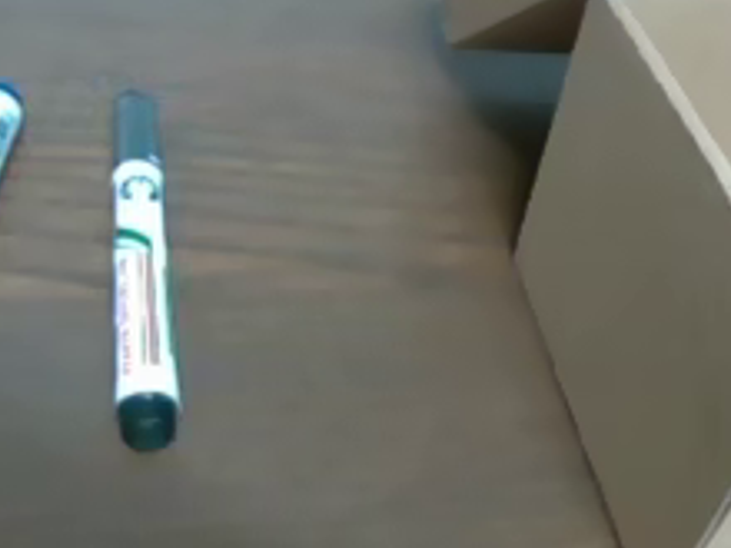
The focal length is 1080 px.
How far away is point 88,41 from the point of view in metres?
0.406

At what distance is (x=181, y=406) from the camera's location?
11.33 inches

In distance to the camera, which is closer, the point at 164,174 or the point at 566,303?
the point at 566,303

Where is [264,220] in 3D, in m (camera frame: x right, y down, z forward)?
(-0.031, -0.016, 0.347)

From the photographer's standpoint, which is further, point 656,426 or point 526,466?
point 526,466

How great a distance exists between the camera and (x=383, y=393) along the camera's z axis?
0.299 meters

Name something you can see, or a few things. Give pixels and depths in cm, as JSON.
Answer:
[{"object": "markers", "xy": [144, 307], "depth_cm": 29.0}]

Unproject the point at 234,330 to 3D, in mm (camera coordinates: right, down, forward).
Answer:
(-36, 16, 310)

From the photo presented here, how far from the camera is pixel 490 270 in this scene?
344 millimetres

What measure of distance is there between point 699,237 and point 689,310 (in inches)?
0.67

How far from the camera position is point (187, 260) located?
1.079ft

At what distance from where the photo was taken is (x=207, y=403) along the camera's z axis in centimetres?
29.0

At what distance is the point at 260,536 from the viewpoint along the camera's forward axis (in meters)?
0.261

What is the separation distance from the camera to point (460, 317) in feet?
1.070

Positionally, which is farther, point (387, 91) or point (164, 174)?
point (387, 91)

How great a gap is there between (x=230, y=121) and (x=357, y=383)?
0.124 meters

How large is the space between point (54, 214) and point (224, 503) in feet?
0.384

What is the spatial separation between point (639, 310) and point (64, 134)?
0.662ft
